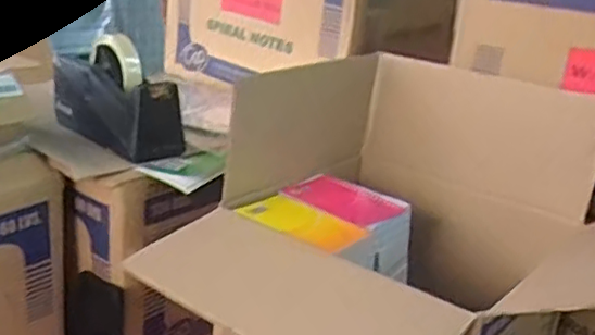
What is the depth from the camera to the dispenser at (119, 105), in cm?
86.1
